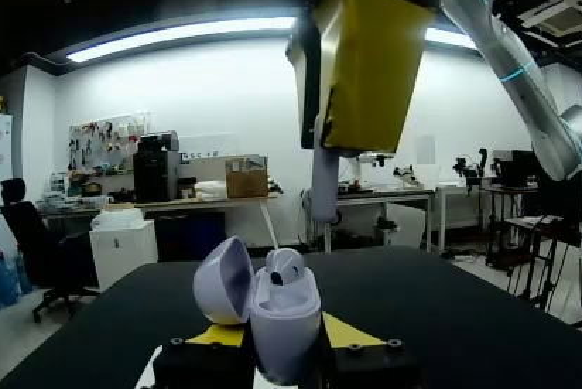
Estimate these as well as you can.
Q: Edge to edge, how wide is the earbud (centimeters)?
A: The earbud has a width of 1.4cm.
